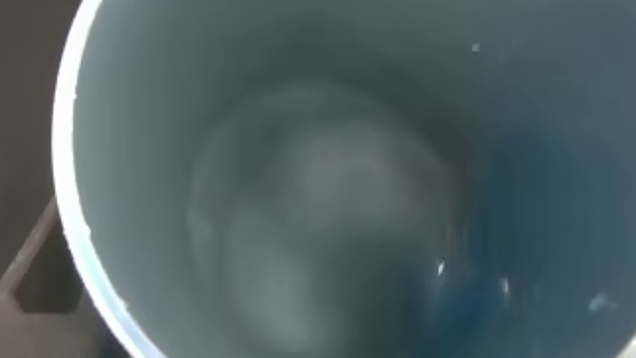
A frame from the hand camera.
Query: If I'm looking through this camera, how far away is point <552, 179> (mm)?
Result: Its depth is about 103mm.
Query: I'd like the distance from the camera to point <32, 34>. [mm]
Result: Estimated at 280mm.
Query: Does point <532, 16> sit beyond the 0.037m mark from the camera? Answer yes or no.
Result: Yes
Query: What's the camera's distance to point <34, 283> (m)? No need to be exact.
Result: It's roughly 0.08m from the lens.
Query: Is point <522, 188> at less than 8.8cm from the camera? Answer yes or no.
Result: No
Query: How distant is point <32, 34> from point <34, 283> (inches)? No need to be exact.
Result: 9in or so.
